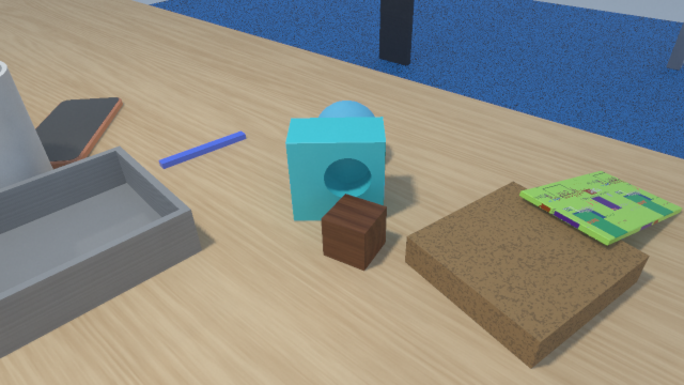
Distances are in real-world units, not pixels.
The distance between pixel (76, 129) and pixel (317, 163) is 0.29 m.
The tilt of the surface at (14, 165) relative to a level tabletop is 90 degrees.
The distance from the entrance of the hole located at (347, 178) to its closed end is 0.02 m.
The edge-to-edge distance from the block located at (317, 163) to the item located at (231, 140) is 0.11 m.
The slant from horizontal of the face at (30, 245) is 0 degrees.
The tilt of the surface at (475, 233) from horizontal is 0 degrees.
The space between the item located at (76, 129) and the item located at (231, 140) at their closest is 0.07 m.
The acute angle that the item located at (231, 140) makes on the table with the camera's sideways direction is 39 degrees.
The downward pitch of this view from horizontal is 35 degrees.
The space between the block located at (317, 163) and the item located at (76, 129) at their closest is 0.21 m.
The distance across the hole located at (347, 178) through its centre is 0.03 m.
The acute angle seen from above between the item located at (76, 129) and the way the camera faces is 4 degrees.
